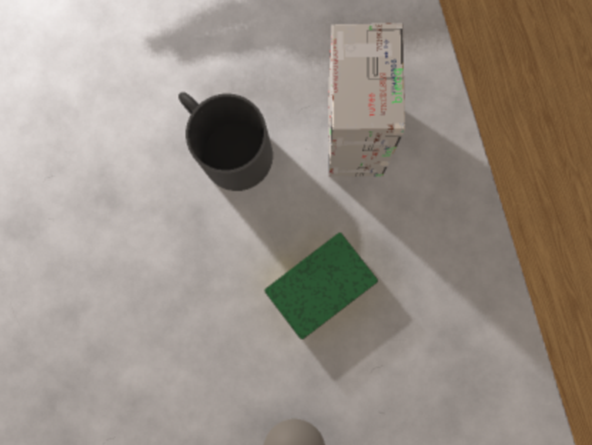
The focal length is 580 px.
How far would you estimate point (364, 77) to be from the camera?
51.2cm

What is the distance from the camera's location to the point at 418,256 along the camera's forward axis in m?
0.653

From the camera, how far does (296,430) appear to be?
57.5 centimetres

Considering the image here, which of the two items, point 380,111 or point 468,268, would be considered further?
point 468,268

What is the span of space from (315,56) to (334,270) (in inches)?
10.11

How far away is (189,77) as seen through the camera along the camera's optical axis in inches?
27.42

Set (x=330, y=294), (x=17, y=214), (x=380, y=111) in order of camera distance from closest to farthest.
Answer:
1. (x=380, y=111)
2. (x=330, y=294)
3. (x=17, y=214)

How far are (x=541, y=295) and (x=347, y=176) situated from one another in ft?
2.815

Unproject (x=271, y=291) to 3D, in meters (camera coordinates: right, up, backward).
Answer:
(-0.026, -0.075, -0.621)

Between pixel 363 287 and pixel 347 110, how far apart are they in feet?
0.660

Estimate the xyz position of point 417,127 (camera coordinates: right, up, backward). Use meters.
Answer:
(0.140, 0.109, -0.677)

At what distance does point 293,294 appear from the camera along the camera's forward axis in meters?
0.620

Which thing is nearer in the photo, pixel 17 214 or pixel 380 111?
pixel 380 111

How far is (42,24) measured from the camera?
714 mm

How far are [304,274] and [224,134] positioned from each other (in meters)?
0.191

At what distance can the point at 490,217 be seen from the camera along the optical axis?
657 mm

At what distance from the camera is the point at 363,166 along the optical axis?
0.625 m
